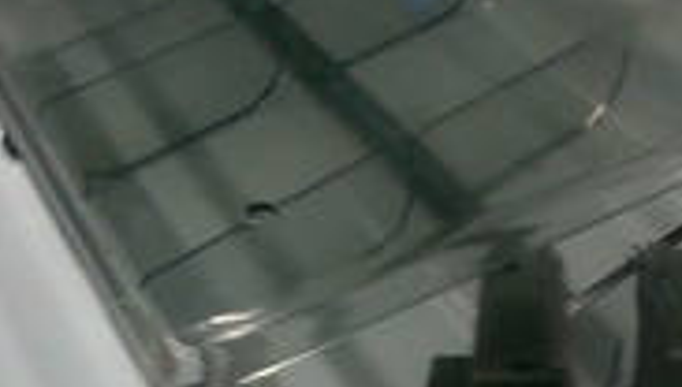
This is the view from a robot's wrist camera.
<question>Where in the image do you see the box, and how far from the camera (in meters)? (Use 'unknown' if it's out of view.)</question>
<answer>344,39, 0.225 metres</answer>
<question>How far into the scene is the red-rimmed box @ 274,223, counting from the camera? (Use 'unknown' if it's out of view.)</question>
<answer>unknown</answer>
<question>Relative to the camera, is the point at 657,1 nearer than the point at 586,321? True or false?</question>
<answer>false</answer>
